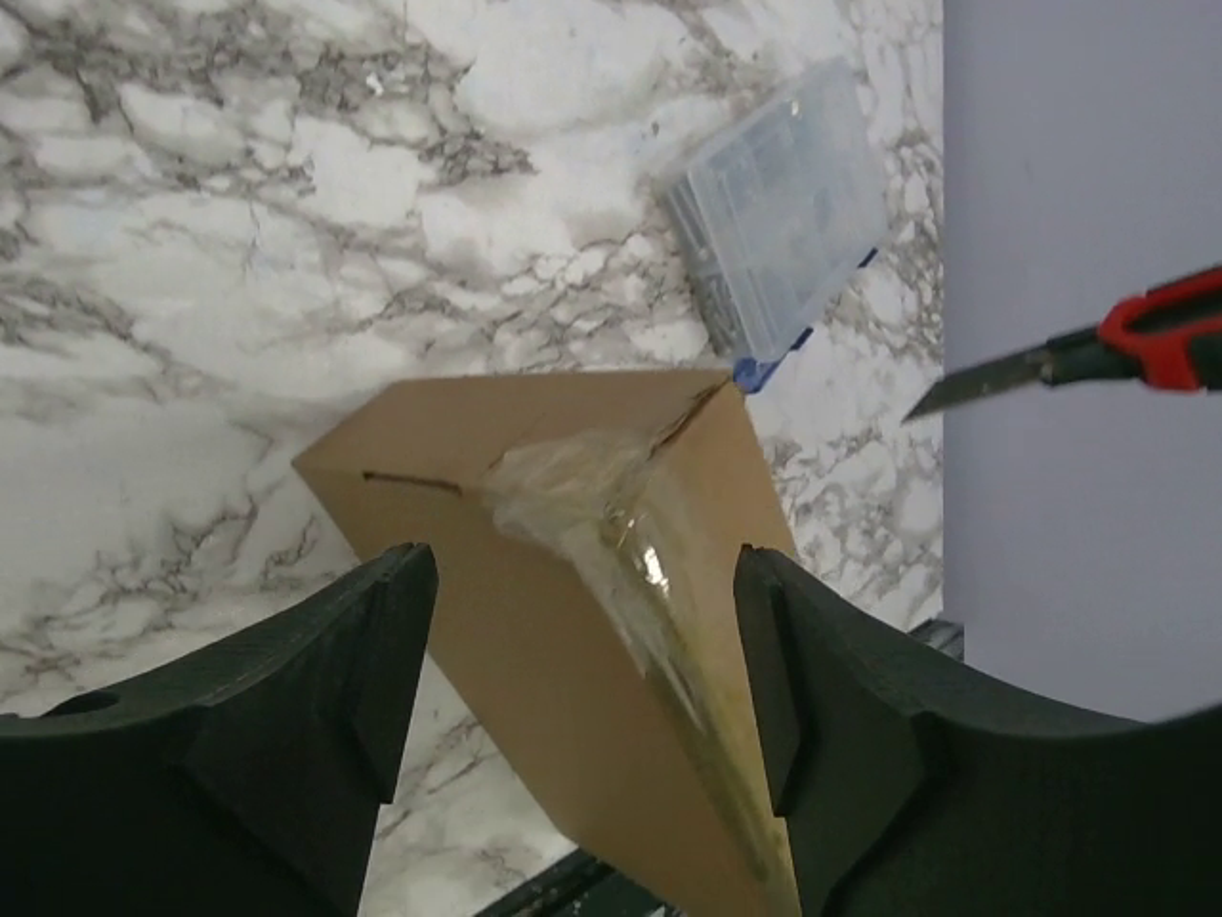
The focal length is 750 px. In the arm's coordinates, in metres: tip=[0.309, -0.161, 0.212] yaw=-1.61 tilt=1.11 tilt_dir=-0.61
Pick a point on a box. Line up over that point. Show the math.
Box: pixel (587, 505)
Where the gripper would land: (222, 510)
Offset right in the image ≈ 0.022 m
Offset up in the image ≈ 0.009 m
Image right, in the arm's axes = (cos(yaw), sin(yaw)) = (cos(-1.61), sin(-1.61)) = (-0.039, -0.999)
Image up, in the arm's axes = (-sin(yaw), cos(yaw)) = (0.999, -0.039)
Move = offset right × image right + offset up × image up = 0.022 × (-0.039, -0.999) + 0.009 × (0.999, -0.039) = (0.008, -0.022) m
Goal = tip + move = (0.309, -0.161) + (0.008, -0.022) = (0.317, -0.183) m
Length of the move = √(0.008² + (-0.022)²) = 0.023 m
Already lined up (within 0.02 m)? 0.023 ≥ 0.02, so no
